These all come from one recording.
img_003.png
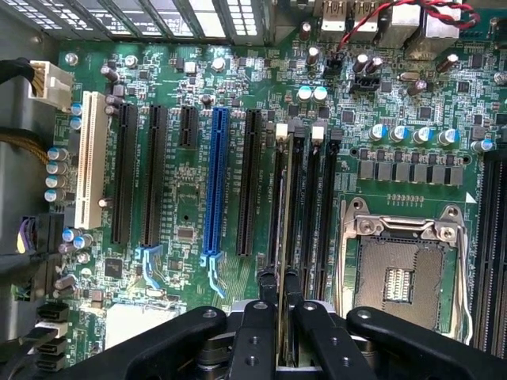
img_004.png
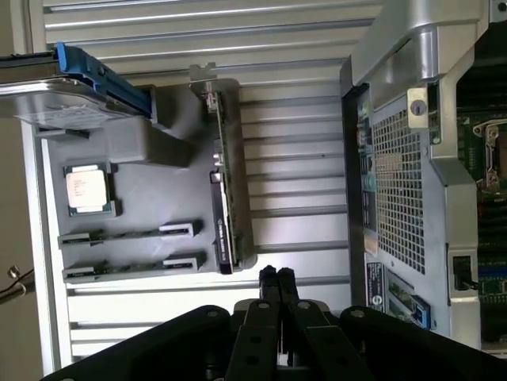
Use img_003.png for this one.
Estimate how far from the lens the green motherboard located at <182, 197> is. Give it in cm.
Around 20.2 cm

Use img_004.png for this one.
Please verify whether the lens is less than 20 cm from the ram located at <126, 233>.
No

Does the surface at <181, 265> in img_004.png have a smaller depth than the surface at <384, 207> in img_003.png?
No

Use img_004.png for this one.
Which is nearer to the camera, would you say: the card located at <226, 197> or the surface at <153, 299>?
The card located at <226, 197>

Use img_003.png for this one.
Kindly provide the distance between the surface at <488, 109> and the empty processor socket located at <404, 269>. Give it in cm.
Around 10.8 cm

